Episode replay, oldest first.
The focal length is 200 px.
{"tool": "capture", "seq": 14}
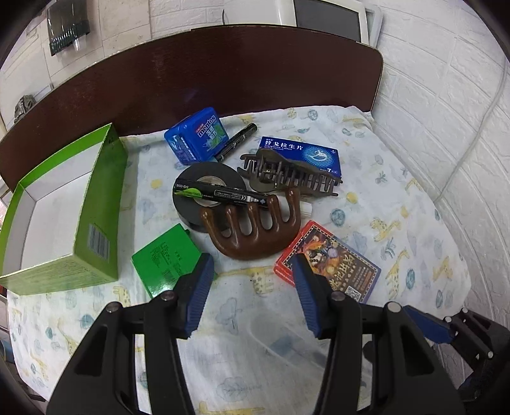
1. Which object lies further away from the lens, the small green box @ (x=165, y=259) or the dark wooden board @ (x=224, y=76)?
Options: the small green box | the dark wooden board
the dark wooden board
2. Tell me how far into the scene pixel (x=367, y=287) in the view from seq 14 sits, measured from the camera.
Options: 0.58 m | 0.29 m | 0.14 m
0.14 m
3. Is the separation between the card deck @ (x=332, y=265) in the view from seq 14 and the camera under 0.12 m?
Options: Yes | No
No
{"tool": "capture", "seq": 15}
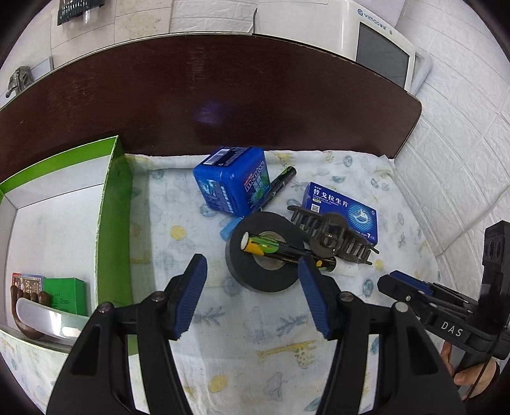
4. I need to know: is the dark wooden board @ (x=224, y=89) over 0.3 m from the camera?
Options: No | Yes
No
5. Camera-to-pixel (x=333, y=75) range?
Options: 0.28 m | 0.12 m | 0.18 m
0.18 m
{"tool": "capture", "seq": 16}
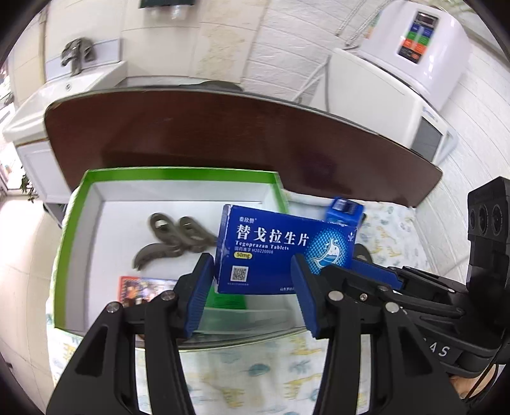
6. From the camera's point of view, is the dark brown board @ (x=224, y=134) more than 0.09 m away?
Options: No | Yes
Yes
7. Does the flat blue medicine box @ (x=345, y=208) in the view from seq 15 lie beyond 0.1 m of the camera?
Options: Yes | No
Yes
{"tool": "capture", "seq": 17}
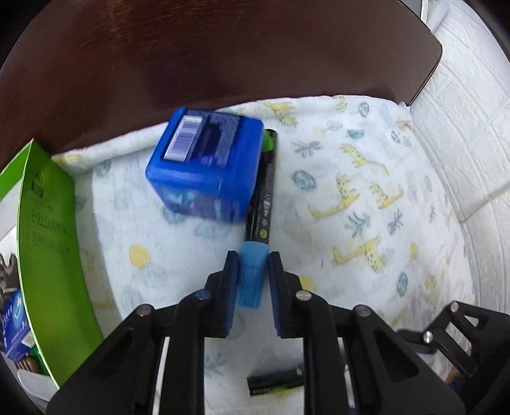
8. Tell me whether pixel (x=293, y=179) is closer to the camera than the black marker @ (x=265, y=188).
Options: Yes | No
No
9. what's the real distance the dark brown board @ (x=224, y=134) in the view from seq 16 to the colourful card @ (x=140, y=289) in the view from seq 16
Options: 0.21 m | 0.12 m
0.21 m
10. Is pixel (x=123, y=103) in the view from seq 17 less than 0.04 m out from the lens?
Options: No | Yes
No
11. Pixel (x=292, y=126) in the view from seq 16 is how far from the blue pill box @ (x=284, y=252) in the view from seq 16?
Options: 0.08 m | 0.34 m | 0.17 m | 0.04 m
0.17 m
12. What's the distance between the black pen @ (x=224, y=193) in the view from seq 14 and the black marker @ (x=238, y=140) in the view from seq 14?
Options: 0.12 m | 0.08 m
0.12 m
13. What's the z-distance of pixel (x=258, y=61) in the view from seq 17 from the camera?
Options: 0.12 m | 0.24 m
0.12 m
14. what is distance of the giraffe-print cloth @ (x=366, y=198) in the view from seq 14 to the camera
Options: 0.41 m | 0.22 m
0.22 m
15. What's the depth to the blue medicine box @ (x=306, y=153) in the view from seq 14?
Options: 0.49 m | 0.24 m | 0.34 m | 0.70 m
0.24 m
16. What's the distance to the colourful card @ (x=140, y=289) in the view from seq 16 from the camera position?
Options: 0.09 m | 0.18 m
0.18 m
